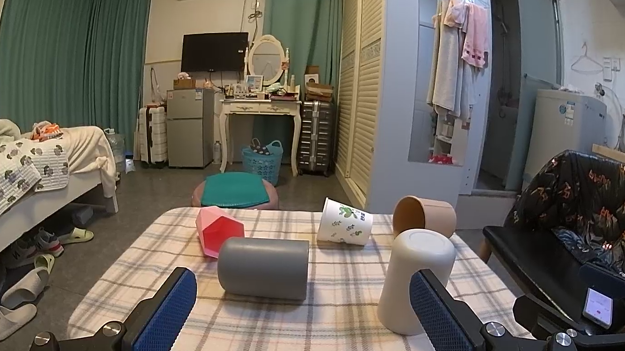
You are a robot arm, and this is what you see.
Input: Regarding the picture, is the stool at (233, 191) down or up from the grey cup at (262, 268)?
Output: up
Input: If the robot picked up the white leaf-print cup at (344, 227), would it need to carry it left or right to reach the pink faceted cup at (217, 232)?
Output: left
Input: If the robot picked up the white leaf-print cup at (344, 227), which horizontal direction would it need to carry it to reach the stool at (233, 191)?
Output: left
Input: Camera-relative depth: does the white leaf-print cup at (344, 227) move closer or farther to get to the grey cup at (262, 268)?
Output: closer
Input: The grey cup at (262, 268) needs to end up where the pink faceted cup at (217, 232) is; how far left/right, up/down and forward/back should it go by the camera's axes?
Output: left 7.4 centimeters / up 2.7 centimeters / forward 8.2 centimeters
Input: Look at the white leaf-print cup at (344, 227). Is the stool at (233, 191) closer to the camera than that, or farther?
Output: farther
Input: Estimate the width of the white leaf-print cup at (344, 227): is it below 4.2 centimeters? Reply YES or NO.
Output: NO
